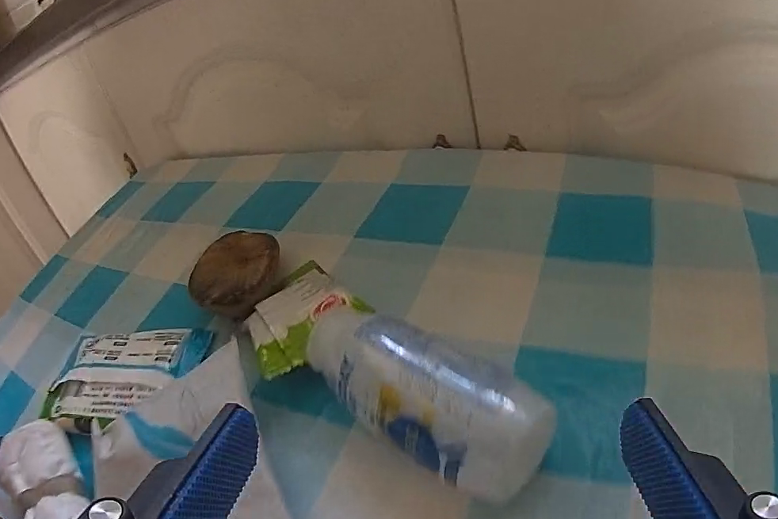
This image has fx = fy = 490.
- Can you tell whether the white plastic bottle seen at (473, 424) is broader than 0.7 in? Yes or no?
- yes
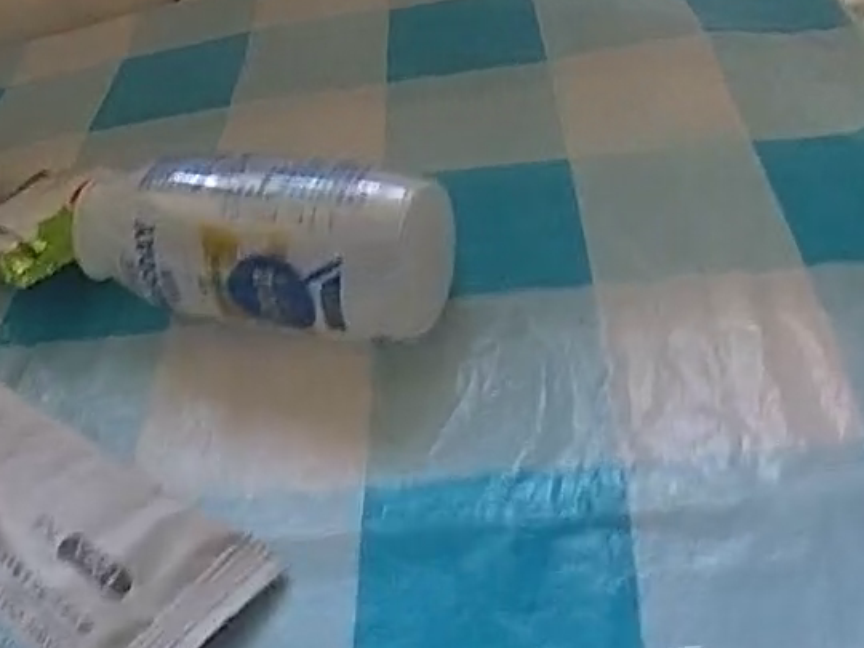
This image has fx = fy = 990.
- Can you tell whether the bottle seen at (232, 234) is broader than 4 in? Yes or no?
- no
